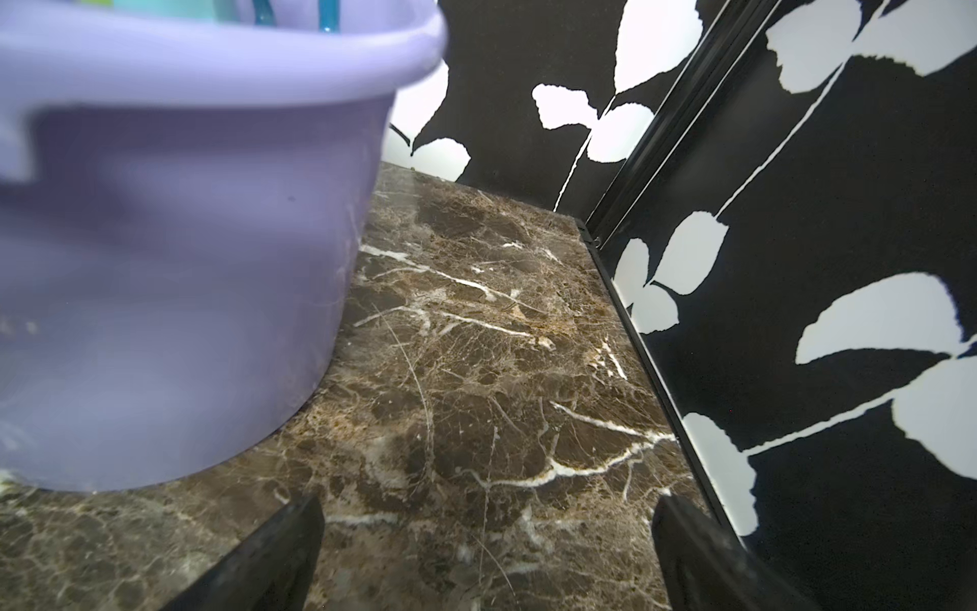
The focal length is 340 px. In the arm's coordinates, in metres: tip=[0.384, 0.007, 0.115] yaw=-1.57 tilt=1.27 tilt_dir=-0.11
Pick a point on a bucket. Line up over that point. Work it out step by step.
Bucket: at (150, 209)
Going straight down, the gripper lands at: (414, 584)
Gap right in the picture ≈ -0.085 m
Gap up in the picture ≈ 0.028 m
Picture right, in the arm's axes = (cos(yaw), sin(yaw)) = (cos(-1.57), sin(-1.57)) = (0.001, -1.000)
Picture up, in the arm's axes = (-sin(yaw), cos(yaw)) = (1.000, 0.001)
Move = gap right × picture right + gap up × picture up = -0.085 × (0.001, -1.000) + 0.028 × (1.000, 0.001) = (0.028, 0.085) m
New position = tip + move = (0.384, 0.007) + (0.028, 0.085) = (0.412, 0.092) m
Distance to move = √(0.028² + 0.085²) = 0.089 m
Lined up before moving (within 0.02 m)? 0.089 ≥ 0.02, so no
